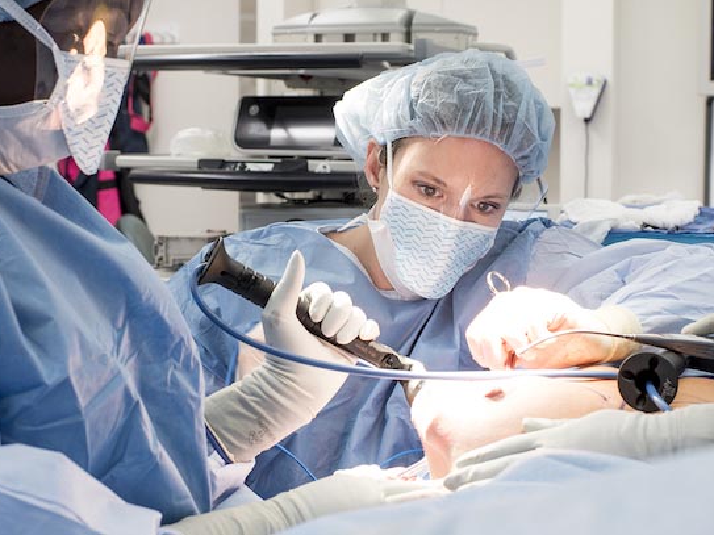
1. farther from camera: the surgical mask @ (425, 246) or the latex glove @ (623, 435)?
the surgical mask
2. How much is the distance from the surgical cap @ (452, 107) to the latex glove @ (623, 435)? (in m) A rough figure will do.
0.6 meters
